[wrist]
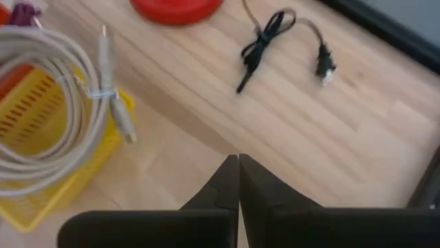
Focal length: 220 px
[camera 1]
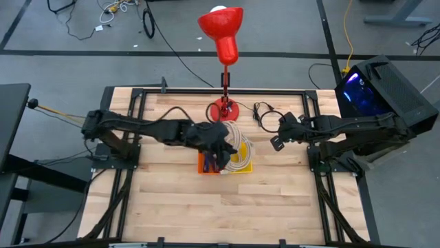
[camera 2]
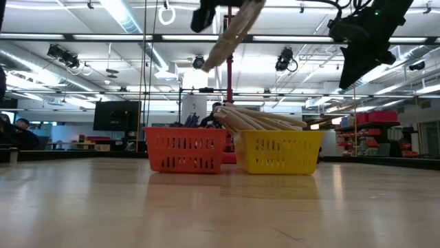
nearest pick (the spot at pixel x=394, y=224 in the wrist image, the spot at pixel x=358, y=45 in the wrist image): spot at pixel x=394, y=224 in the wrist image
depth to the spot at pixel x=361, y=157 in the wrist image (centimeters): 27
